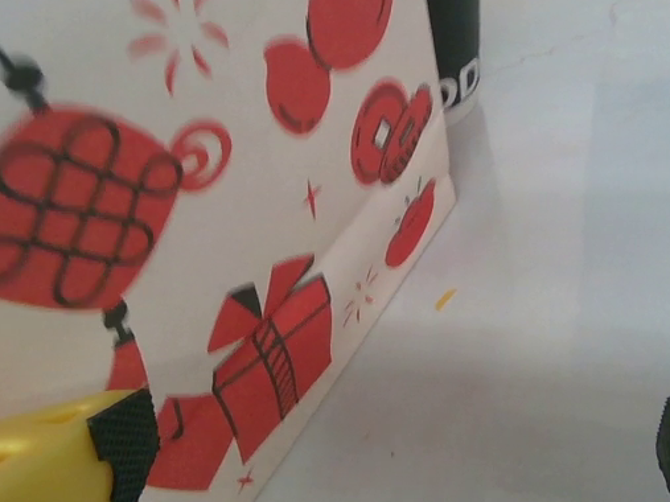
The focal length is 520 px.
- To get to the dark green paper cup located at (451, 16) in this view, which way must the red-patterned paper bag located at (177, 221) slide, left or right?
- right
- If the dark green paper cup located at (451, 16) stays put, does the red-patterned paper bag located at (177, 221) need a nudge closer to the camera or farther from the camera to meet it?
- farther
- In this photo, which way must the red-patterned paper bag located at (177, 221) travel vertically to reach the dark green paper cup located at (451, 16): up or down?
- up
